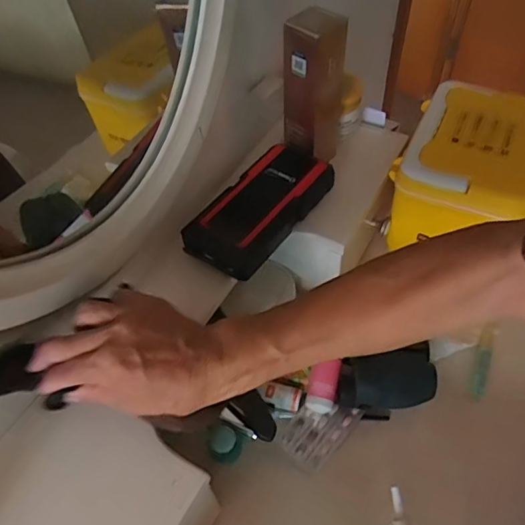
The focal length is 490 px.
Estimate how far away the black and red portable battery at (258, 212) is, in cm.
53.6
